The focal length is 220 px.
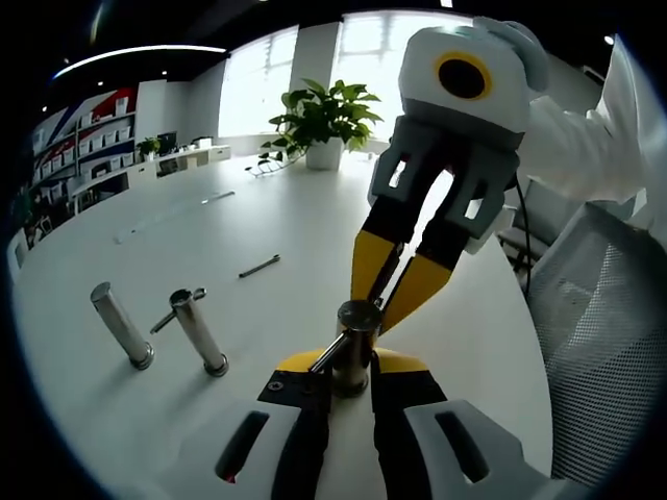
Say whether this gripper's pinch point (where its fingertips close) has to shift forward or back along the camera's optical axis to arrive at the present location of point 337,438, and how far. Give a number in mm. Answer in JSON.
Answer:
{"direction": "back", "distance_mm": 26}

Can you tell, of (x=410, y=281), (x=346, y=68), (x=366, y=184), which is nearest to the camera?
(x=410, y=281)

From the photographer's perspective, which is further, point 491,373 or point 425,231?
point 491,373

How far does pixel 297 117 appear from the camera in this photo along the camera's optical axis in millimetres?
626

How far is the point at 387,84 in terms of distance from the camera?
1.90 meters

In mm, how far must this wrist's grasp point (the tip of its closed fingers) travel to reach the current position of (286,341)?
57

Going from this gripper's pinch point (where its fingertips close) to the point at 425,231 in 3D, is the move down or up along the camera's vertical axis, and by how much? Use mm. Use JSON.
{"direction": "up", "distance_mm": 70}

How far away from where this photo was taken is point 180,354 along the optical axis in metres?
0.11

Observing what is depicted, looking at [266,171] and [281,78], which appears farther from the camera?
[281,78]

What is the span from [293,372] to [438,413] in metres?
0.06

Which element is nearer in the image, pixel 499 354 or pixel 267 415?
pixel 267 415

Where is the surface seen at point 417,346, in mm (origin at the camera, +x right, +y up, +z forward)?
(54, -71, 153)

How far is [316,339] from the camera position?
15.2 cm

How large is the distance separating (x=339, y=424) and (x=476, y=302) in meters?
0.18

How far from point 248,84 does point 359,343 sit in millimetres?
4107

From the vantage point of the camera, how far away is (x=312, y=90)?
2.022ft

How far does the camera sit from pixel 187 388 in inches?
3.69

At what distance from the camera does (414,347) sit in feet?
0.50

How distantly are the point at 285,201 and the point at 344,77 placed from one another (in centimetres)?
258.1

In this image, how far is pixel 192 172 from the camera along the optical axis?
2.296 feet

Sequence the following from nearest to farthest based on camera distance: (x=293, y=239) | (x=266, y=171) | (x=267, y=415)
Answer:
1. (x=267, y=415)
2. (x=293, y=239)
3. (x=266, y=171)

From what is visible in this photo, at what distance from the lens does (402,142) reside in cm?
11.7

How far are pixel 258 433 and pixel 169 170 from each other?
4501 mm

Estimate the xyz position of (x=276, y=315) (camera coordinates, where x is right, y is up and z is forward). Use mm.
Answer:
(-57, -49, 167)

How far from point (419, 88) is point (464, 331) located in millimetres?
189

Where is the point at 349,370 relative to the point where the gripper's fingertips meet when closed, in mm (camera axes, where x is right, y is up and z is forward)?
(-2, -1, -14)

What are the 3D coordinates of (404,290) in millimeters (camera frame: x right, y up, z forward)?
(28, -17, 103)
